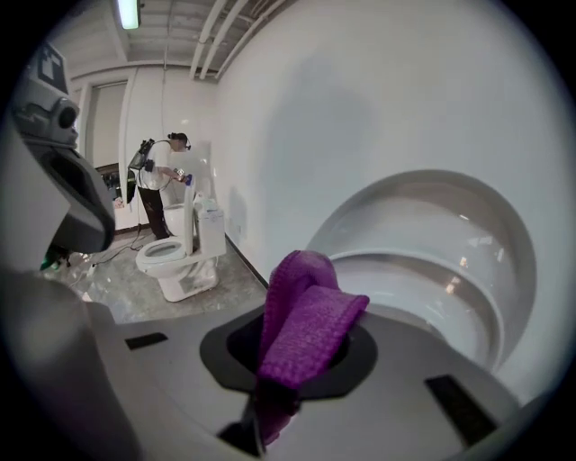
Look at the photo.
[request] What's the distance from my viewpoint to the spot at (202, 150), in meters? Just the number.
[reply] 1.98
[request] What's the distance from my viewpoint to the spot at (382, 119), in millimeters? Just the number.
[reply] 324
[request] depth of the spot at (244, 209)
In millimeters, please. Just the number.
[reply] 1225
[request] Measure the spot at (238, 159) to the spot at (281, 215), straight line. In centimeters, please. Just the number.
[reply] 81
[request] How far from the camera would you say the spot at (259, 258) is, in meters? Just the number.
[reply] 1.16
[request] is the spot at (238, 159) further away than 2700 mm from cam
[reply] Nope
